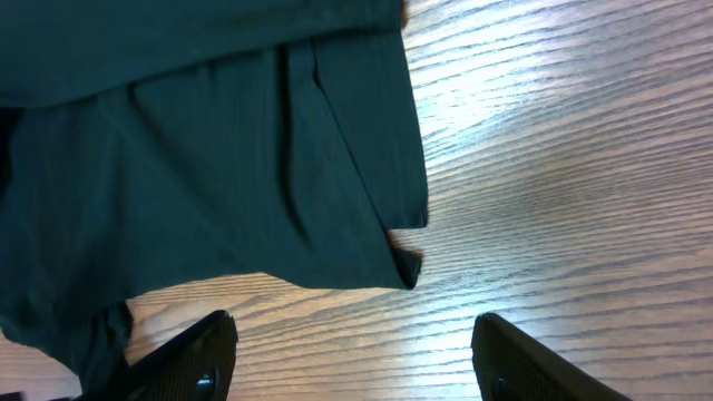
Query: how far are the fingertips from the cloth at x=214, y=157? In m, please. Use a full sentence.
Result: The distance separating the cloth from the fingertips is 0.213 m.
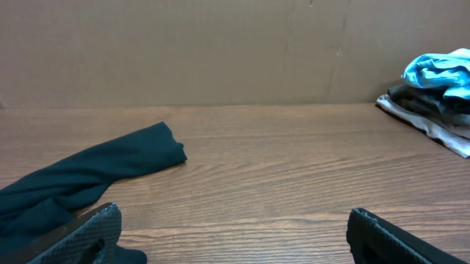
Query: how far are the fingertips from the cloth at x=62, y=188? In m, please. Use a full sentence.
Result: The distance separating the cloth at x=62, y=188 from the fingertips is 0.321 m.
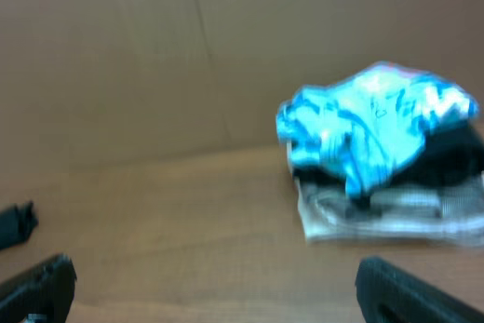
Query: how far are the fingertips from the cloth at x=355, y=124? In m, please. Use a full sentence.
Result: The distance separating the cloth at x=355, y=124 from the fingertips is 0.350 m.
